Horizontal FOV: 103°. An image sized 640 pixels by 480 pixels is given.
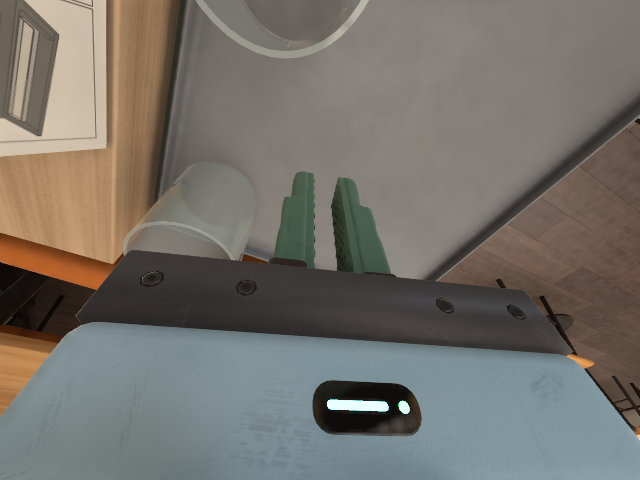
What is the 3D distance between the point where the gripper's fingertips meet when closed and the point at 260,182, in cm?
18.8

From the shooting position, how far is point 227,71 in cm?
24.2

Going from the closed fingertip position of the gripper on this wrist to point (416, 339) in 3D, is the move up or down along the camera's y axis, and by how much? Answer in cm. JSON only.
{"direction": "down", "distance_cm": 5.2}

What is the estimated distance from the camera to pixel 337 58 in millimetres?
237

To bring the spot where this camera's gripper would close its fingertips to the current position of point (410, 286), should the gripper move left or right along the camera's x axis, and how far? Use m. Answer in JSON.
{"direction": "right", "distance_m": 0.023}

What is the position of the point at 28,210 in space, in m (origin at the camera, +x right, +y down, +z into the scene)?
(-0.273, -0.028, 0.239)

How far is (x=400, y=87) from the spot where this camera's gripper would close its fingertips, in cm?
17.8

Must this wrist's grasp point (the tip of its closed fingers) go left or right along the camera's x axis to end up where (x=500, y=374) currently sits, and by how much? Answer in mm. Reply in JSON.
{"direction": "right", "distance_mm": 36}

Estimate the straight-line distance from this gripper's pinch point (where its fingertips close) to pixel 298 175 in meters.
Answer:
0.02

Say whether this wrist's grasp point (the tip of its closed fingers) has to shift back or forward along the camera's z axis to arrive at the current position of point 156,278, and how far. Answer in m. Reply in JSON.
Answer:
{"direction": "back", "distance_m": 0.093}

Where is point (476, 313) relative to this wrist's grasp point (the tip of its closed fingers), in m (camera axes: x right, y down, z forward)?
(0.039, 0.048, -0.084)

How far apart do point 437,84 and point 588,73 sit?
0.14 m

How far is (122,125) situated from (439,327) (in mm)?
256

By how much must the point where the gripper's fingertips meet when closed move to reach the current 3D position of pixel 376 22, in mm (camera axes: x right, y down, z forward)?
(47, -159, 71)

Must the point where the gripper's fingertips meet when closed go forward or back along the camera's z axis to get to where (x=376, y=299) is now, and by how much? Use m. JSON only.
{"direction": "back", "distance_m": 0.086}

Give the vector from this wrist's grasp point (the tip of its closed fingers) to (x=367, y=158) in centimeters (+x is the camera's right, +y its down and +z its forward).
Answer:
(5.4, -6.6, 14.9)

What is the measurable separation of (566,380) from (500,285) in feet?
6.17

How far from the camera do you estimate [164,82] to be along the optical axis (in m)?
0.24

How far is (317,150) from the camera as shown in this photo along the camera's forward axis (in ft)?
0.96

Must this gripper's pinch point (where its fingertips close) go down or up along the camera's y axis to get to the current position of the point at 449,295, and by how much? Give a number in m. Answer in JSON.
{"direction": "down", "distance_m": 0.044}
